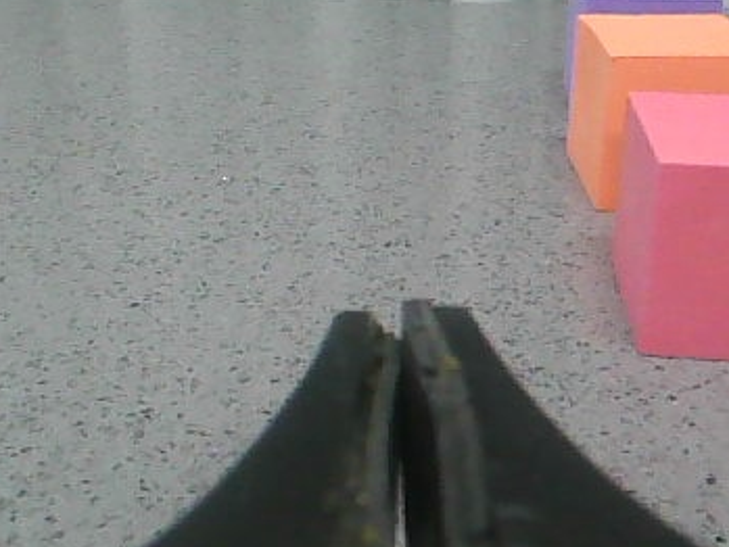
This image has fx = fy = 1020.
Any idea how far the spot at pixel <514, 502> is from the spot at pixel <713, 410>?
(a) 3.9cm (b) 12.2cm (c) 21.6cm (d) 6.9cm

c

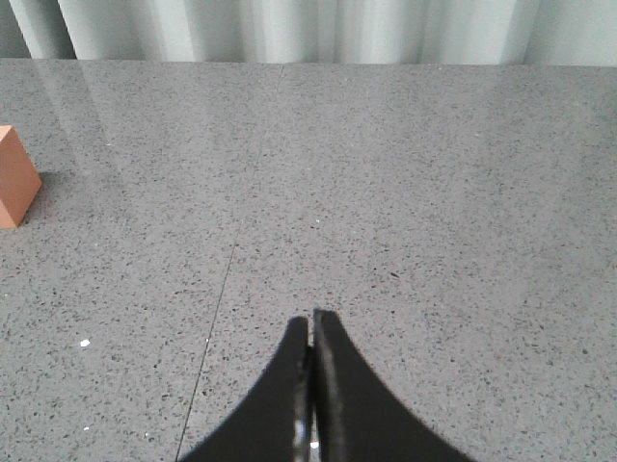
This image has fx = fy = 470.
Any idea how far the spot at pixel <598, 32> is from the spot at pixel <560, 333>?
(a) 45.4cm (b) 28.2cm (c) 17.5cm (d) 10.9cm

a

